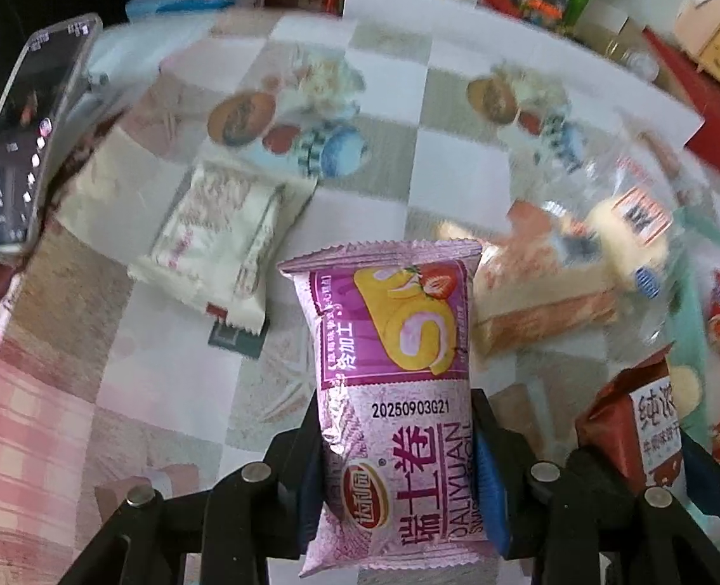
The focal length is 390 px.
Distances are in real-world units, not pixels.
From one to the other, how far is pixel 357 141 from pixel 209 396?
159mm

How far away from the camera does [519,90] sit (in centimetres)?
25.6

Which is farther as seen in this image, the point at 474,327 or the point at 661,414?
the point at 474,327

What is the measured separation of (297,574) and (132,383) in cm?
10.5

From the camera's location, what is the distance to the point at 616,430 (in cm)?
10.2

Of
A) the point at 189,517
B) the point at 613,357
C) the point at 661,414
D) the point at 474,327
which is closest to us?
the point at 189,517

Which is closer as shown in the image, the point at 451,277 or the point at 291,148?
the point at 451,277

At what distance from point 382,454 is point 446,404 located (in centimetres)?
2.0

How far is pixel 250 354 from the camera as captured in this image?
0.529 ft

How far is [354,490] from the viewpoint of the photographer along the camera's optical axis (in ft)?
0.288

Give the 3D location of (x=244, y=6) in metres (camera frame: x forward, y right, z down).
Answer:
(0.328, -0.133, -0.310)

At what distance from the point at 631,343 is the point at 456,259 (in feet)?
0.508

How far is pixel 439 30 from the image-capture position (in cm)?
29.1

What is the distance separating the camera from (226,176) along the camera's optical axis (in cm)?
17.8

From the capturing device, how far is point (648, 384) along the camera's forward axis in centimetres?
10.6

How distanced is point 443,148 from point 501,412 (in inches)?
6.14

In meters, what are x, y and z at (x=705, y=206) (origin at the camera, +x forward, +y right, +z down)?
(0.252, 0.322, -0.085)

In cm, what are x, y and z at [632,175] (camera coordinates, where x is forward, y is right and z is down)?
(18.0, 15.8, -7.1)

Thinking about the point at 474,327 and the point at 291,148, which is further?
the point at 291,148

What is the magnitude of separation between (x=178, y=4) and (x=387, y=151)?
31.4 centimetres

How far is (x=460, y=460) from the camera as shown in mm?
90

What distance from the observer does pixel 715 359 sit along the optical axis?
18.4 centimetres

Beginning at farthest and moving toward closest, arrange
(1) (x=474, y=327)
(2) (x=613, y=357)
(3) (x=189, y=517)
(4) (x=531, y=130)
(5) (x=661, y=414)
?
(4) (x=531, y=130) > (2) (x=613, y=357) > (1) (x=474, y=327) > (5) (x=661, y=414) > (3) (x=189, y=517)
